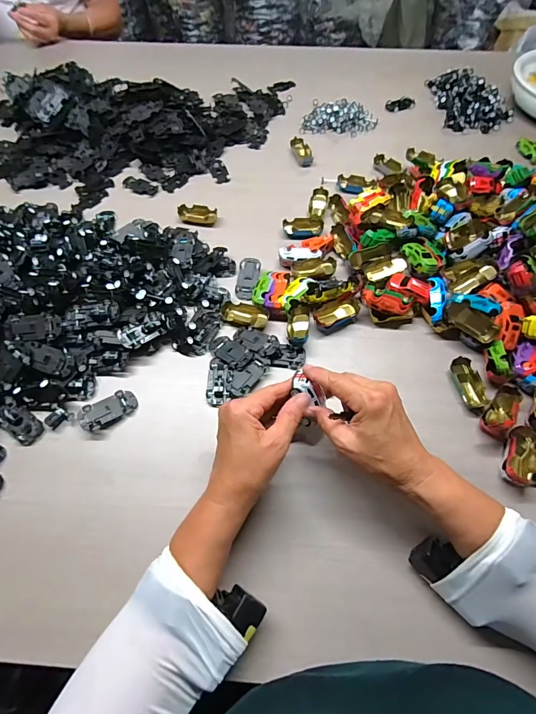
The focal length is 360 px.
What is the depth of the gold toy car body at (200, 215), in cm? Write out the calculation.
Opposite edges: (177, 213), (217, 217)
Actual size ≈ 6.7 cm
Apparent size = √((217 - 177)² + (217 - 213)²) = 40 px
Distance = focal length · actual size / apparent size = 360 · 6.7 / 40 = 60.3 cm
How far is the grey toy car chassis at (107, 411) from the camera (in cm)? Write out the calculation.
Opposite edges: (79, 425), (137, 399)
Actual size ≈ 7.6 cm
Apparent size = √((137 - 79)² + (425 - 399)²) = 64 px
Distance = focal length · actual size / apparent size = 360 · 7.6 / 64 = 42.8 cm
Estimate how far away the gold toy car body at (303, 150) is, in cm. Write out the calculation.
Opposite edges: (294, 137), (309, 167)
Actual size ≈ 6.3 cm
Apparent size = √((309 - 294)² + (167 - 137)²) = 34 px
Distance = focal length · actual size / apparent size = 360 · 6.3 / 34 = 66.7 cm
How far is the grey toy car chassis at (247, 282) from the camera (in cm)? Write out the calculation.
Opposite edges: (252, 258), (243, 300)
Actual size ≈ 6.4 cm
Apparent size = √((252 - 243)² + (300 - 258)²) = 43 px
Distance = focal length · actual size / apparent size = 360 · 6.4 / 43 = 53.6 cm
